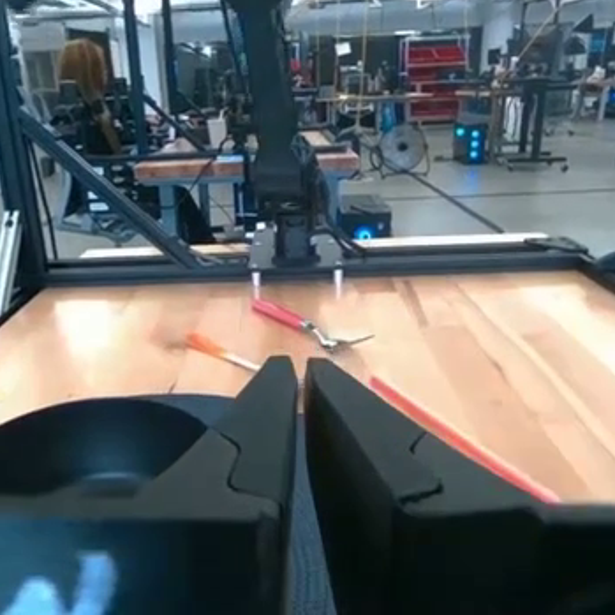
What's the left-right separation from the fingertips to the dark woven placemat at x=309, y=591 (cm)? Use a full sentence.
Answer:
The off-center distance of the dark woven placemat at x=309, y=591 from the gripper centerline is 2.3 cm right.
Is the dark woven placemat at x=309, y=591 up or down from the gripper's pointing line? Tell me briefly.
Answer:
Go down.
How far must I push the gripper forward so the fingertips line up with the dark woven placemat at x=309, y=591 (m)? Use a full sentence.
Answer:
Ignoring sideways offset, the dark woven placemat at x=309, y=591 is ahead of the fingertips along the tool axis by 0.130 m.
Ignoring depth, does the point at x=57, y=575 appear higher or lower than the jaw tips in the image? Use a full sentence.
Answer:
The point at x=57, y=575 is lower in the image.
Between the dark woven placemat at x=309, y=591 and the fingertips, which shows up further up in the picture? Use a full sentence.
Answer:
The fingertips are further up in the picture.
